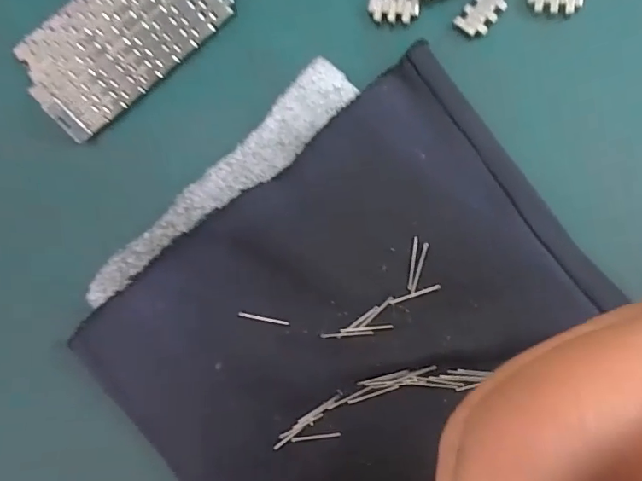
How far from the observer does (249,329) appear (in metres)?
0.199

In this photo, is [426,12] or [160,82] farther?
[160,82]

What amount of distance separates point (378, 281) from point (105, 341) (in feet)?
0.377

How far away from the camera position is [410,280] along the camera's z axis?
0.618ft

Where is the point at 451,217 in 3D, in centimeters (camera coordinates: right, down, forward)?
(4.8, -0.8, 18.5)

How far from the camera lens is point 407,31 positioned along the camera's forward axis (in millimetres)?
201

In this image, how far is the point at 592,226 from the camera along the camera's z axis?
18.6 cm

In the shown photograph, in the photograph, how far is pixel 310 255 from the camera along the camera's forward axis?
0.196m

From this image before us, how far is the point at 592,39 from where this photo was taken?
18.5cm

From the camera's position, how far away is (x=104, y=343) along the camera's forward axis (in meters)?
0.213

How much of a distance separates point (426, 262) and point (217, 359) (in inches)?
3.56

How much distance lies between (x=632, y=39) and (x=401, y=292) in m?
0.126

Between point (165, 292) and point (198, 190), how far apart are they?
0.142 ft

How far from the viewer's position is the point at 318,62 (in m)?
0.194

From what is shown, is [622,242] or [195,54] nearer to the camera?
[622,242]

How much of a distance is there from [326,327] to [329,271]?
0.84 inches

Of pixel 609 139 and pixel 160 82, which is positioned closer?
pixel 609 139

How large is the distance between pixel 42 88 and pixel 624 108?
230 mm

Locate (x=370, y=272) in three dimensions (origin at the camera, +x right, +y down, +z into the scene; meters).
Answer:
(0.019, 0.012, 0.191)

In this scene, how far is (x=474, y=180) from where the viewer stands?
0.185 m

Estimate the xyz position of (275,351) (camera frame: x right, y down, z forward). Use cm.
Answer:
(-1.7, 4.3, 19.6)
